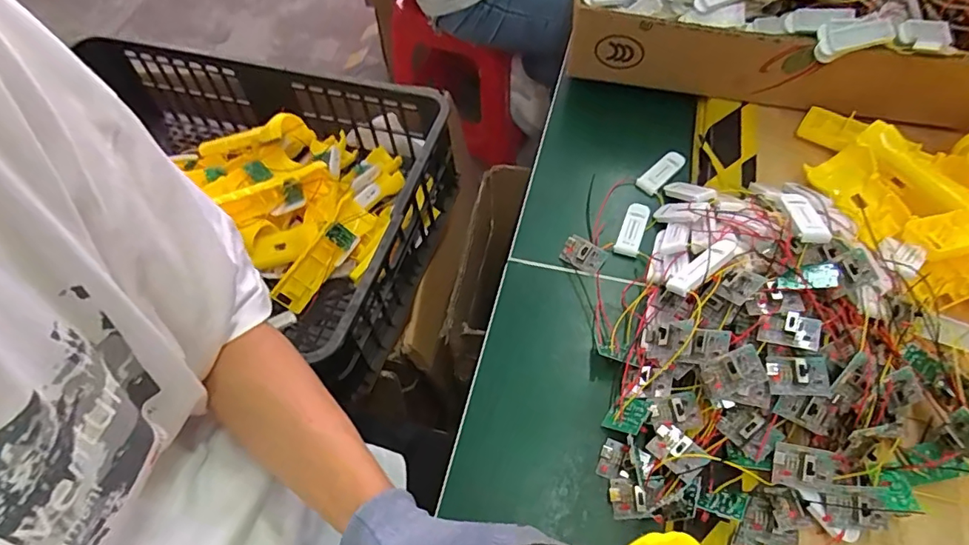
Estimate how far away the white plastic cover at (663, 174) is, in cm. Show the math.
Edge pixels: (679, 153), (642, 191)
True size ≈ 5.1 cm
Size in pixels = √((679 - 642)² + (191 - 153)²) = 53 px
Focal length ≈ 520 px
Distance = focal length × true size / size in pixels = 520 × 5.1 / 53 = 50.0 cm
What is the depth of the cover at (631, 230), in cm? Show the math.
Edge pixels: (639, 203), (623, 256)
True size ≈ 4.9 cm
Size in pixels = √((639 - 623)² + (256 - 203)²) = 55 px
Distance = focal length × true size / size in pixels = 520 × 4.9 / 55 = 46.3 cm
